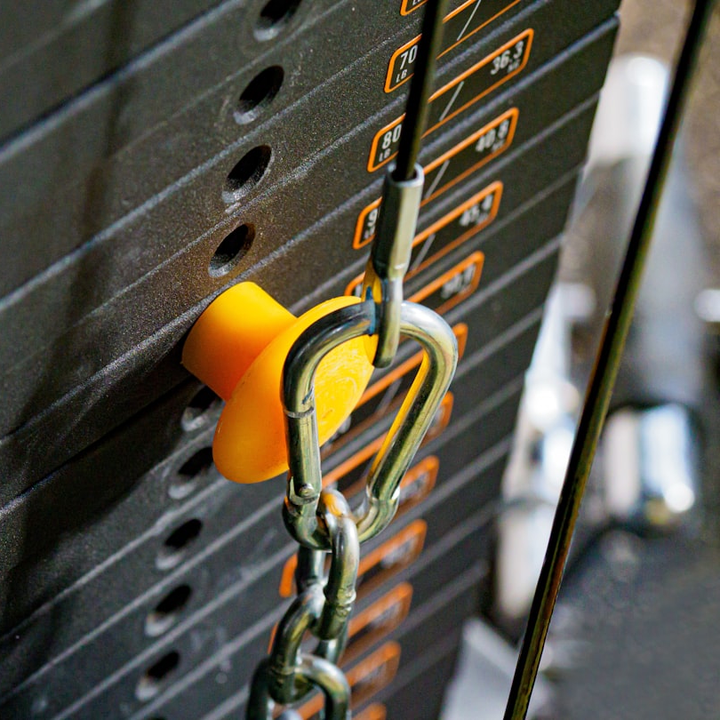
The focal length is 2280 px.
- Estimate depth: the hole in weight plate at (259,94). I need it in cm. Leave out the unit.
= 64.5
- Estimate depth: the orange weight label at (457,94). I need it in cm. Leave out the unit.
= 72.5
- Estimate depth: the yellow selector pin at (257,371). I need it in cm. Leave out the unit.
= 66.8
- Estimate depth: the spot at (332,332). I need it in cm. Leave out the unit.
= 61.5
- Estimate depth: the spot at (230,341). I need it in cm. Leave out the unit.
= 68.0
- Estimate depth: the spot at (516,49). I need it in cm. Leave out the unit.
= 73.6
